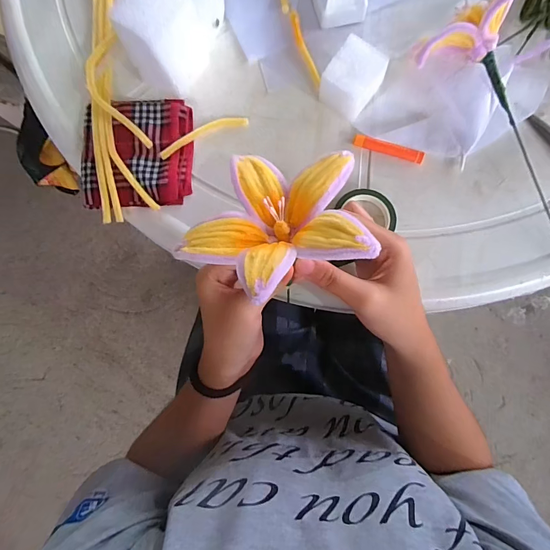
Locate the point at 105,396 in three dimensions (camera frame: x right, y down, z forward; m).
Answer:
(-0.500, 0.358, 1.072)

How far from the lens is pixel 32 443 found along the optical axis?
107.3cm

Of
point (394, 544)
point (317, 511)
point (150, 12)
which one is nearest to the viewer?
point (394, 544)

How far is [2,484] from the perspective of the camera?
105.3cm

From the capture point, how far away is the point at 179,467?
343 mm

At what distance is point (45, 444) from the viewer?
3.523 ft

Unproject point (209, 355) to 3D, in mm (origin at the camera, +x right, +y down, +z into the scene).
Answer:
(-55, 68, 307)

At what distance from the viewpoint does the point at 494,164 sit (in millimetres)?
354

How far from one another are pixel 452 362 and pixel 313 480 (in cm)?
87.4

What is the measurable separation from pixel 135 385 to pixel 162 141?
34.86 inches

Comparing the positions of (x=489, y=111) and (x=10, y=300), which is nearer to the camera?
(x=489, y=111)

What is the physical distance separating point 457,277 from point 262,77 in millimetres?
283

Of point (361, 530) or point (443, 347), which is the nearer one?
point (361, 530)

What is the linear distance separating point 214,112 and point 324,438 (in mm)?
357

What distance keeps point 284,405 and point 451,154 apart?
1.073 ft

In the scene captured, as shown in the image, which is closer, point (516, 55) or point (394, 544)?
point (394, 544)

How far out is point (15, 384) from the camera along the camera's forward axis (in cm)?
108.9

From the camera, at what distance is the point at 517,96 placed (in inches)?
13.91

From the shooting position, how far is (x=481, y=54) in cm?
32.5

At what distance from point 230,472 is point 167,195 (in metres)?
0.255

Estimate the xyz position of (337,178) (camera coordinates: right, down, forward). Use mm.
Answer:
(42, -65, 244)

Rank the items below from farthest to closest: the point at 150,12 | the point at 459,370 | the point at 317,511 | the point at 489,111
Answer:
the point at 459,370 → the point at 489,111 → the point at 150,12 → the point at 317,511

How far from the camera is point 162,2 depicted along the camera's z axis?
11.88 inches
